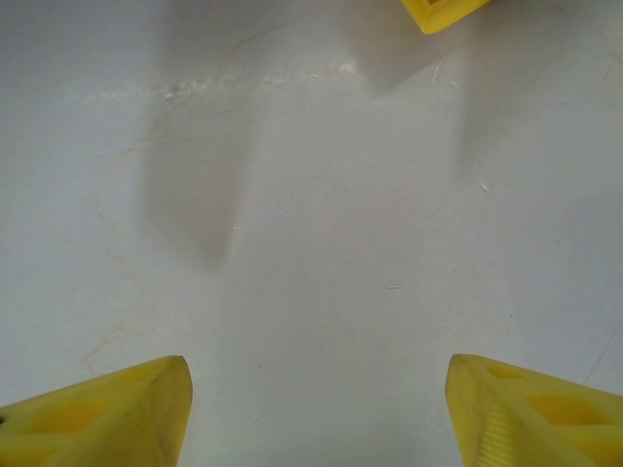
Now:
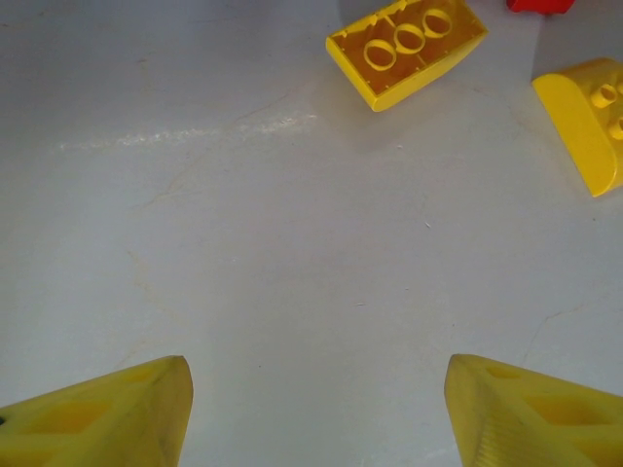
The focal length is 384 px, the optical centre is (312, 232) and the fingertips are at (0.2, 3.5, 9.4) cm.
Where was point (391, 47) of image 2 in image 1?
out of view
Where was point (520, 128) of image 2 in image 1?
[613, 62]
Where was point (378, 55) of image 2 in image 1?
out of view
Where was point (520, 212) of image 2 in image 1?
[606, 174]
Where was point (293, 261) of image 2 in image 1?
[310, 230]
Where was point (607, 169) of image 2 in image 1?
out of view
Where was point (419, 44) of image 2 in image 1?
out of view
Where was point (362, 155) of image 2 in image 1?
[404, 93]
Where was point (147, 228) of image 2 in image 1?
[124, 184]
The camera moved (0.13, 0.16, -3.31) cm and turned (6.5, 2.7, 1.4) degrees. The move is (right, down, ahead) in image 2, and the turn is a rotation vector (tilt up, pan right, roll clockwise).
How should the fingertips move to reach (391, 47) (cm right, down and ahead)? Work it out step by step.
Same point in image 1: out of view, so can't triangulate
Estimated depth ≈ 15.1 cm
Right of the camera ≈ 3.2 cm
Down from the camera ≈ -7.4 cm
Offset = (right, down, depth) − fingertips = (3.2, -7.4, 15.1) − (0.2, 3.5, 9.4) = (3.0, -10.9, 5.7) cm
Between the fingers? no
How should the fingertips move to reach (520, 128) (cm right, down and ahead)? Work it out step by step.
Same point in image 1: (613, 62)
Lens distortion: small
Without the rotation = (613, 62) rotated by (-6.5, -2.7, -1.4) degrees = (570, 110)
Shift in x = 570 − 520 = 50 px
Pixels from centre = 570 − 312 = 258 px
Depth = (focal length × move right − pixels from centre × move ahead) ÷ shift = (384 × 0.13 − 258 × (-3.31)) ÷ 50 = (49.92 − (-853.98)) ÷ 50 = 903.9 ÷ 50 = 18.1 cm
Right of the camera = (x − centre x) × depth ÷ focal length = (520 − 312) × 18.1 ÷ 384 = 9.8 cm
Down from the camera = (y − centre y) × depth ÷ focal length = (128 − 232) × 18.1 ÷ 384 = -4.9 cm
Offset = (right, down, depth) − fingertips = (9.8, -4.9, 18.1) − (0.2, 3.5, 9.4) = (9.6, -8.4, 8.7) cm
Between the fingers? no
